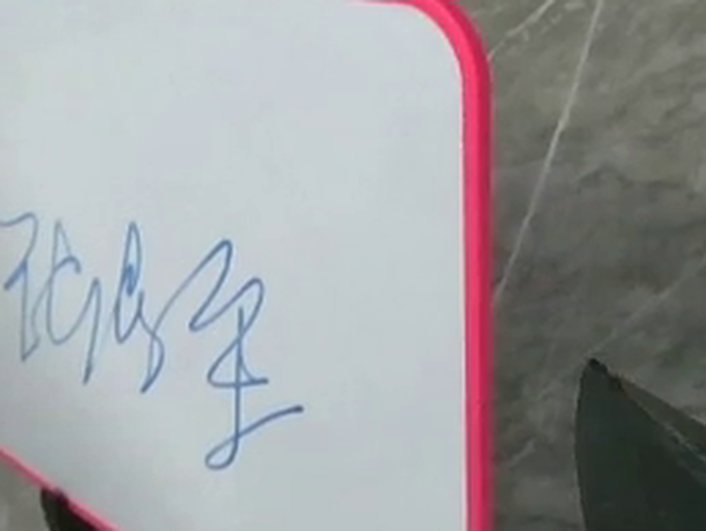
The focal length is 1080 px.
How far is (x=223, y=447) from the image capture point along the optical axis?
416 millimetres

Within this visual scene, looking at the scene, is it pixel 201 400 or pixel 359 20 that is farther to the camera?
pixel 201 400

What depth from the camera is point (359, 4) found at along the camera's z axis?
11.37 inches

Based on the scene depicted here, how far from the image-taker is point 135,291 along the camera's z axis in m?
0.422

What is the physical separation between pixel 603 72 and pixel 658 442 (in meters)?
0.371

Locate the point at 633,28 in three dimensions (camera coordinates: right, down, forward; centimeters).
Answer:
(11.9, -10.0, 46.1)

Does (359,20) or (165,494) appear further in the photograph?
(165,494)

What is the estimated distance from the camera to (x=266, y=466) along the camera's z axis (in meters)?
0.400

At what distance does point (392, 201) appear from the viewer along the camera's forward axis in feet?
1.008

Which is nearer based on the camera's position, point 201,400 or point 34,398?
point 201,400

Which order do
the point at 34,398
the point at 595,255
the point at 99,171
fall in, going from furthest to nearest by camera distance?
the point at 34,398
the point at 595,255
the point at 99,171

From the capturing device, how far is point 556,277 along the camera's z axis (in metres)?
0.448

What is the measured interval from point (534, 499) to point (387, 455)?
10.3 centimetres

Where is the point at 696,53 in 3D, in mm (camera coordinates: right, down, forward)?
(139, -86, 441)

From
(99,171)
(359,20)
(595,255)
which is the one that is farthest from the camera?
(595,255)

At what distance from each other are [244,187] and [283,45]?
56 millimetres

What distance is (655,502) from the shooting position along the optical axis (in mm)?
115

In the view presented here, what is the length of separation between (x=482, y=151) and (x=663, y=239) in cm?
17.1

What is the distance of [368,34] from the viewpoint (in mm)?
291

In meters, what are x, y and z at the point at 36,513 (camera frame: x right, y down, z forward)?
(-0.176, 0.138, 0.591)

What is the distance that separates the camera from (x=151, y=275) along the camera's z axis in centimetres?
40.9

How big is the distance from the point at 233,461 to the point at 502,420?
11.2cm
